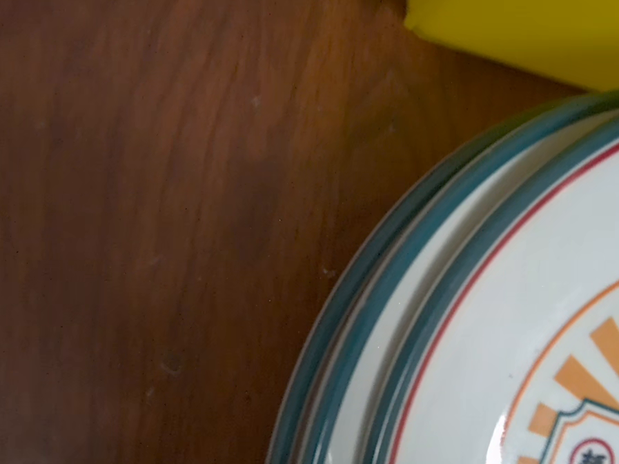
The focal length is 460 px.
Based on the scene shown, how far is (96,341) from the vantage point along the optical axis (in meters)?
0.111

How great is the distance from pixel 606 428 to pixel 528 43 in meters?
0.097

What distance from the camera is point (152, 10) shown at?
0.386 ft

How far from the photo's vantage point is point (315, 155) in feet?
0.413

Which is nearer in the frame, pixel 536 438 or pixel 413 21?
pixel 536 438

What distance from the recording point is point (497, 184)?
93 millimetres

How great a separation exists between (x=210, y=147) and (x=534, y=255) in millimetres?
79

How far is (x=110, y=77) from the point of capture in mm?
114

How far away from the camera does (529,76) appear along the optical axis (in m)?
0.145

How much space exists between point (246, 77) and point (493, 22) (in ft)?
0.207

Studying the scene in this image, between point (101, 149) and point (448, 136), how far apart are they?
3.57 inches

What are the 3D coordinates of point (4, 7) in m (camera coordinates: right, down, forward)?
(-0.062, -0.042, 0.110)

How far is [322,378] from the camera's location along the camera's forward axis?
0.282ft

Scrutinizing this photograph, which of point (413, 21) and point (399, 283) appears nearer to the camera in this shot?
point (399, 283)

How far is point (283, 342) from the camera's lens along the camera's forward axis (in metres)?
0.122

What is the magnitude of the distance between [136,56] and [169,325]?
58 millimetres

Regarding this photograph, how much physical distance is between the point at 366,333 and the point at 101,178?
0.069 meters

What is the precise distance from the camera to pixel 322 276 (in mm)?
125

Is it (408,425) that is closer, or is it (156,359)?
(408,425)

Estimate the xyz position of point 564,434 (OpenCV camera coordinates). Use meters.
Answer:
(0.064, 0.048, 0.106)

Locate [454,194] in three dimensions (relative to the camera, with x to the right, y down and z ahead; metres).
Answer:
(0.029, -0.006, 0.090)
